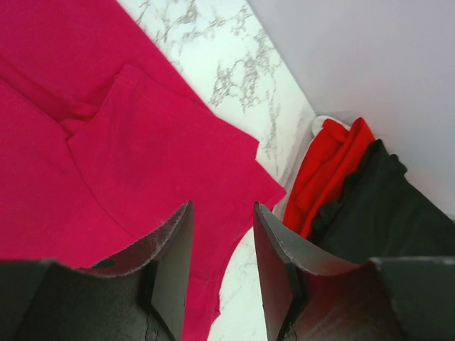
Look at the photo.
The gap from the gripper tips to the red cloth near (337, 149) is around 28.1 centimeters.
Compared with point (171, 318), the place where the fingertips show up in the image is higher.
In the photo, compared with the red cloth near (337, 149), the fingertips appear lower.
